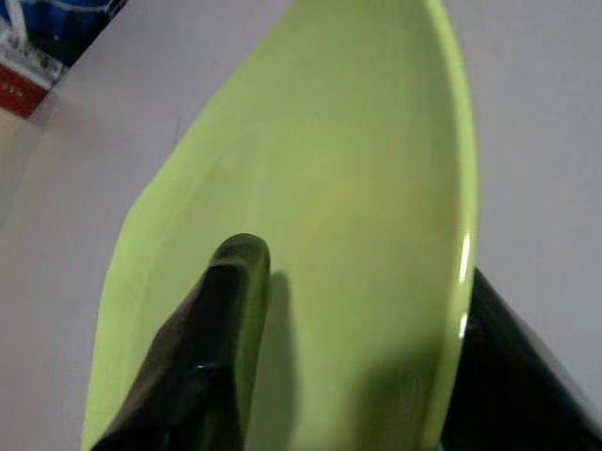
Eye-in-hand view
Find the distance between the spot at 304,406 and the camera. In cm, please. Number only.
9.9
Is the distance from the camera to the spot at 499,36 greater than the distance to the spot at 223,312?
Yes
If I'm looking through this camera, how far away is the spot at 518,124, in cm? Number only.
11.2
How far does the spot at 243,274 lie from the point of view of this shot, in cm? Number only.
7.7
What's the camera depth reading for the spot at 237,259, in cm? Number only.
8.2
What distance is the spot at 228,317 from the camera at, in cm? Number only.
6.7
